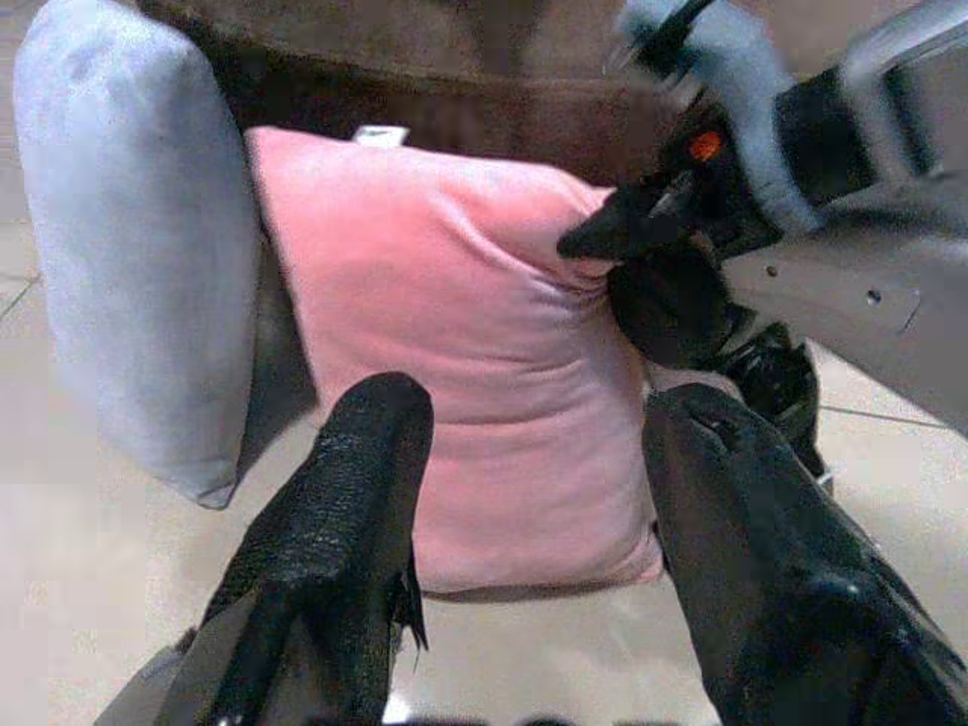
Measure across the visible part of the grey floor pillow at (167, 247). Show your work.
Actual size ≈ 18.5 cm
Opposite edges: (42, 270), (258, 232)
Size in pixels = √((258 - 42)² + (270 - 232)²) = 219 px
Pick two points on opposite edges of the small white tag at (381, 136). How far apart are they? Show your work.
Actual size ≈ 3.8 cm
Opposite edges: (354, 136), (406, 136)
Size in pixels = 406 - 354 = 52 px
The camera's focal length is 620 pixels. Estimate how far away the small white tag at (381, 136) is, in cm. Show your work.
Distance = focal length · actual size / size in pixels = 620 · 3.8 / 52 = 45.3 cm
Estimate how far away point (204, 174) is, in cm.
43.4
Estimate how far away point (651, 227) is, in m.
0.294
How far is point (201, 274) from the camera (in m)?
0.481
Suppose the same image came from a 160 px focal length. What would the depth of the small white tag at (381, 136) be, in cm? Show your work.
Distance = focal length · actual size / size in pixels = 160 · 3.8 / 52 = 11.7 cm
